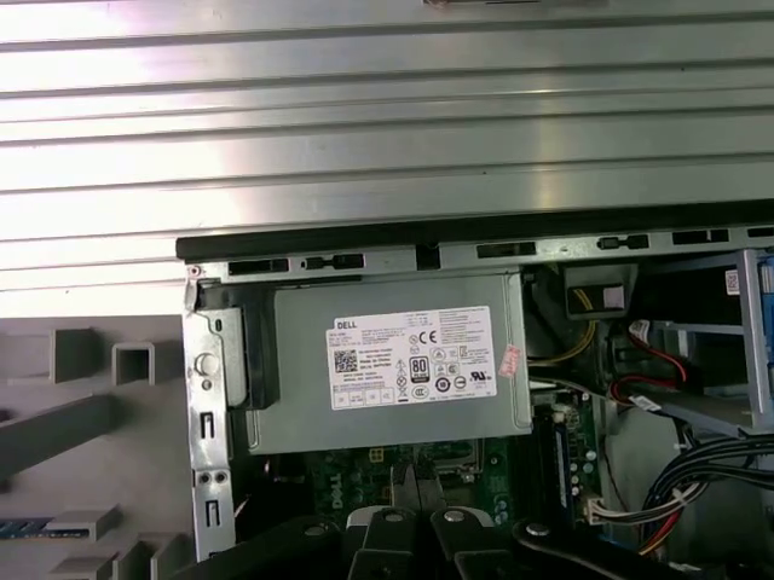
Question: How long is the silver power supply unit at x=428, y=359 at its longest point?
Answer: ~4.5 inches

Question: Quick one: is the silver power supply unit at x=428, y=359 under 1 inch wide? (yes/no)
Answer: no

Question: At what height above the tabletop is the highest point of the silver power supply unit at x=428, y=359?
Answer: ~6.1 inches

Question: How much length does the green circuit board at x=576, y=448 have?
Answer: ~3.4 inches

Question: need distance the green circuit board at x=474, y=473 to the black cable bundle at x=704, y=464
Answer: ~6.0 inches

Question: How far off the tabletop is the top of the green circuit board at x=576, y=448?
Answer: ~1.5 inches

